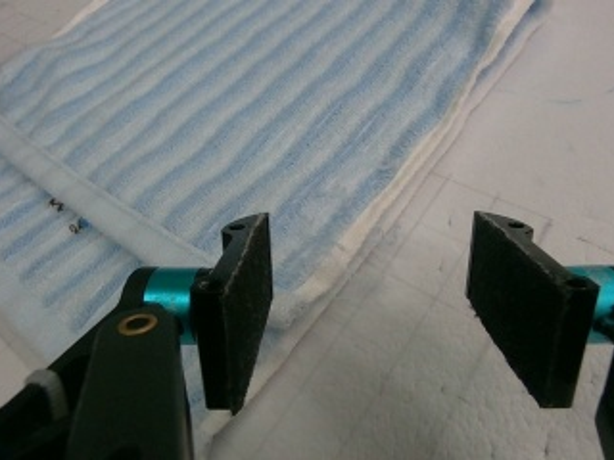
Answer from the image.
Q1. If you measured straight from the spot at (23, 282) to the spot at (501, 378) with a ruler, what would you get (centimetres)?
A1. 17.5 cm

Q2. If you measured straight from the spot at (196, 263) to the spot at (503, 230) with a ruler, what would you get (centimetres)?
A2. 11.0 cm

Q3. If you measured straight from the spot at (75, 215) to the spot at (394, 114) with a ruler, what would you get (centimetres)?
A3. 14.6 cm

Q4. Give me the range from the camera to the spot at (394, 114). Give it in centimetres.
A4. 18.6 cm

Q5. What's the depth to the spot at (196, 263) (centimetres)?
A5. 15.7 cm

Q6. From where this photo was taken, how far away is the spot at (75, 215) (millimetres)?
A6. 184 mm

